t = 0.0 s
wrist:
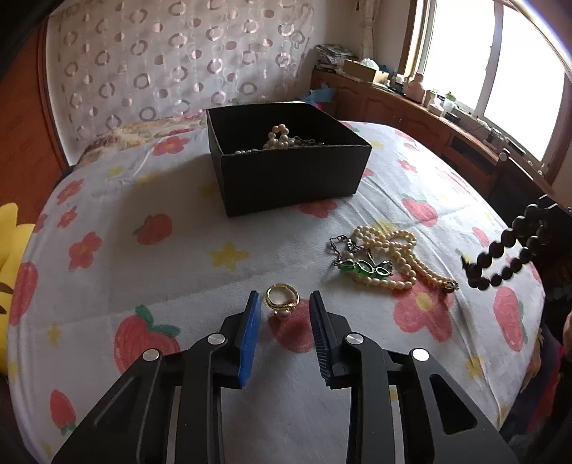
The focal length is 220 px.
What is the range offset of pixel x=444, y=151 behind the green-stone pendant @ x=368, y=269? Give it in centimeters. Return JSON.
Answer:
{"result_cm": 81.4}
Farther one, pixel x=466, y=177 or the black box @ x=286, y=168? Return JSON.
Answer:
{"result": "pixel x=466, y=177"}
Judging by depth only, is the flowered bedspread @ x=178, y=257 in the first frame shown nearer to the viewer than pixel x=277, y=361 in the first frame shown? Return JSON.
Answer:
{"result": false}
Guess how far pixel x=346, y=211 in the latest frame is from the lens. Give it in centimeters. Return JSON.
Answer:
{"result_cm": 19.3}
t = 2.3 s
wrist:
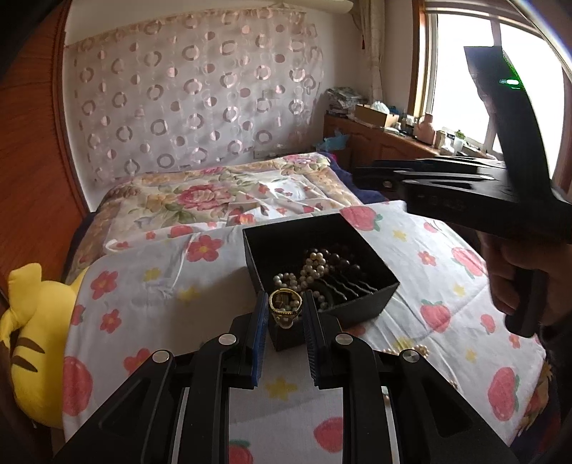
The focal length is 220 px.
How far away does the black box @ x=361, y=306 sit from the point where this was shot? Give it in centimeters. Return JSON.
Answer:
{"result_cm": 18.6}
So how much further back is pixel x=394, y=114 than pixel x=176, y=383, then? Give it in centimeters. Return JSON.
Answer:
{"result_cm": 135.0}
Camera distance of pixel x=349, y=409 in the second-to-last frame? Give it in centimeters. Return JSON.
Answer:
{"result_cm": 9.1}
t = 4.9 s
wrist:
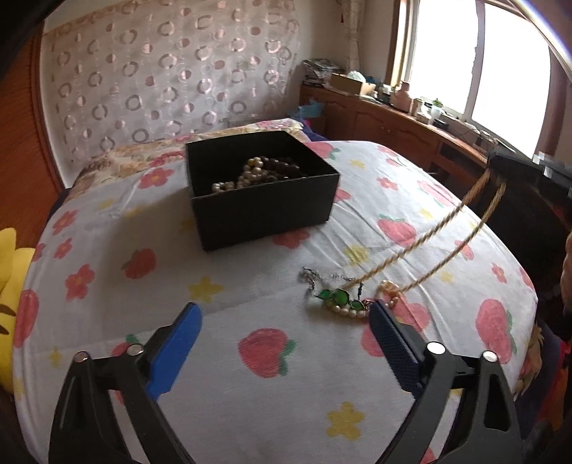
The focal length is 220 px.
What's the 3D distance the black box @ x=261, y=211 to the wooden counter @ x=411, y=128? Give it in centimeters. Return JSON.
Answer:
{"result_cm": 139.1}
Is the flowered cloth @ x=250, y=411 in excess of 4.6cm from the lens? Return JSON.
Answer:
{"result": true}
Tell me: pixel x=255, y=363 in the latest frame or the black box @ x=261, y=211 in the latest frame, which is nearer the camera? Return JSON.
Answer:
{"result": "pixel x=255, y=363 in the latest frame"}
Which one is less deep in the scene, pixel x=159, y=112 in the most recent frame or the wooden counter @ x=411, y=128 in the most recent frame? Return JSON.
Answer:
{"result": "wooden counter @ x=411, y=128 in the most recent frame"}
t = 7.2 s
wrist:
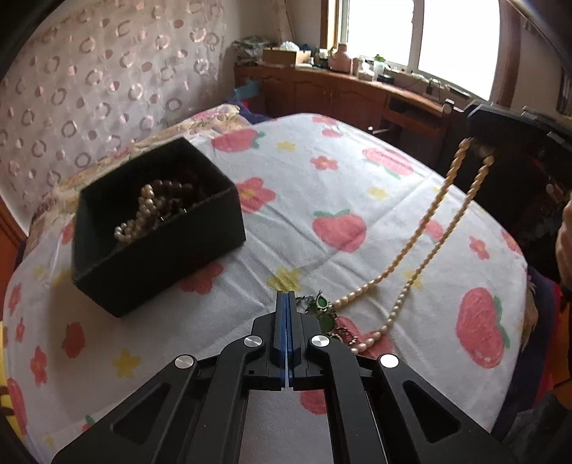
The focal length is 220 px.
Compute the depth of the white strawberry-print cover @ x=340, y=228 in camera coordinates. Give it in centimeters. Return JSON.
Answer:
{"result_cm": 18.9}
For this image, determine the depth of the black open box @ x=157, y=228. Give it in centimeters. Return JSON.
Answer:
{"result_cm": 11.1}
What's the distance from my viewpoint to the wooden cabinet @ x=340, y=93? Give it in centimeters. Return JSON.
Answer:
{"result_cm": 111.4}
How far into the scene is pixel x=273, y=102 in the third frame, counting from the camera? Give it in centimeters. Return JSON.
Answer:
{"result_cm": 179.9}
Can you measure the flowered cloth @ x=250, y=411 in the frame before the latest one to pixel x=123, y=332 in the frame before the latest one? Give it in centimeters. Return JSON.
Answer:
{"result_cm": 10.8}
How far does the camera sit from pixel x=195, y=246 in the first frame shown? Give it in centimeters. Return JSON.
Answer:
{"result_cm": 15.2}
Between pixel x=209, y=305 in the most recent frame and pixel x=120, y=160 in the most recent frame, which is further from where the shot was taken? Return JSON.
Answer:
{"result": "pixel x=120, y=160 in the most recent frame"}
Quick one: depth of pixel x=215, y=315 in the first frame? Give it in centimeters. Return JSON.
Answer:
{"result_cm": 12.1}
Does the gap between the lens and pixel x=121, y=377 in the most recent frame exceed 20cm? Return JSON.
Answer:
{"result": false}
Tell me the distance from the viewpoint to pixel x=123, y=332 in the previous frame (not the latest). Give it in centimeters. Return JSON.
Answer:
{"result_cm": 12.2}
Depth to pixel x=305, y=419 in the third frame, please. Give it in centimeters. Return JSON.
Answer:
{"result_cm": 9.9}
